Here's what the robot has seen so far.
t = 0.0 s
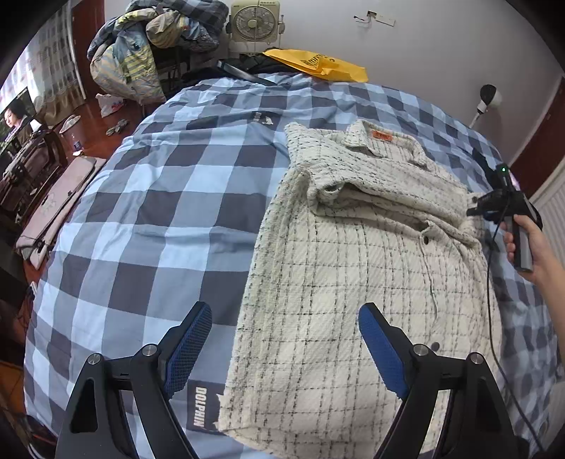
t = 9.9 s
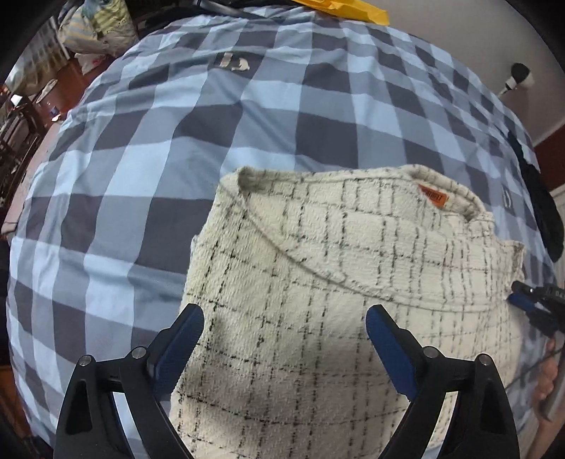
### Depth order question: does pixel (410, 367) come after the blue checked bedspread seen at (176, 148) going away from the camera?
no

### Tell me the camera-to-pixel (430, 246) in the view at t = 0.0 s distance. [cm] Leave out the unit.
32.2

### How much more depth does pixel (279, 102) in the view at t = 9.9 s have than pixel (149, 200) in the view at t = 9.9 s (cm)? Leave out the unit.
4.7

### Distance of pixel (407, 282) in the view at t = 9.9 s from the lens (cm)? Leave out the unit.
16.5

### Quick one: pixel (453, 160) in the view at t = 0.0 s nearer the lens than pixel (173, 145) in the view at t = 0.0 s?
no

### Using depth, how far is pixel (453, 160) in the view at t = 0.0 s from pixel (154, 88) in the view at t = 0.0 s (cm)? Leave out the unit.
150.0

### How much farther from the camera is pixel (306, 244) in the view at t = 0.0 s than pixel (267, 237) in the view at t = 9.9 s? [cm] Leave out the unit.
14.7

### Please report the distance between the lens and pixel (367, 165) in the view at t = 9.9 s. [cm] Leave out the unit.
22.9

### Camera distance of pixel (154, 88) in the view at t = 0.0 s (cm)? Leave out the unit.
85.2

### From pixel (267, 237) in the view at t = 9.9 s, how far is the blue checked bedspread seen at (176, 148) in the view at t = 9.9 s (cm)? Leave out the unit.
16.1

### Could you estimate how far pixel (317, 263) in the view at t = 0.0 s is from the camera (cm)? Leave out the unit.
29.2

